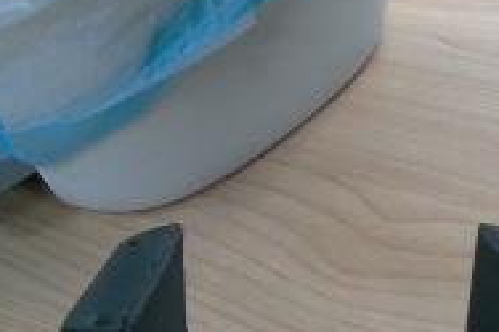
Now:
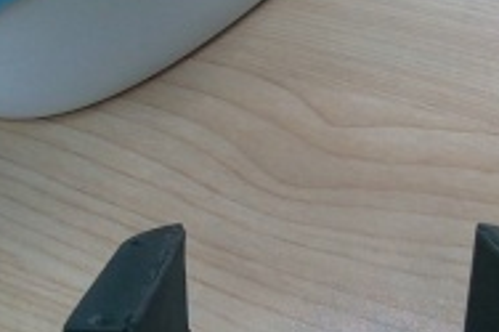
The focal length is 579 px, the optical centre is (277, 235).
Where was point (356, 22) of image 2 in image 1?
[405, 126]
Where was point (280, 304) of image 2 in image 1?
out of view
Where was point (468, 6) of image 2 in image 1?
out of view
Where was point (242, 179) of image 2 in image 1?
[309, 268]
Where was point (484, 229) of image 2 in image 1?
on the gripper
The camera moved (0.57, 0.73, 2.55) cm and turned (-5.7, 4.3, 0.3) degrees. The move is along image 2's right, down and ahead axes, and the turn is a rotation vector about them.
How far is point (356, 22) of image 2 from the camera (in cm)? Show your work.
Match in image 1: (405, 126)
Lens distortion: small
With the camera's turn undone = (405, 126) rotated by (5.7, -4.3, -0.3) degrees = (362, 66)
Shift in y = 66 − 22 = 44 px
Pixels from centre = 66 − 235 = -169 px
Depth = (focal length × move down − pixels from centre × move ahead) / shift = (579 × 0.73 − (-169) × 2.55) / 44 = (422.67 − (-430.95)) / 44 = 853.62 / 44 = 19.4 cm
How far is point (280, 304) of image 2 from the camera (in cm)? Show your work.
Match in image 1: out of view, so can't triangulate
Estimated depth ≈ 13.2 cm
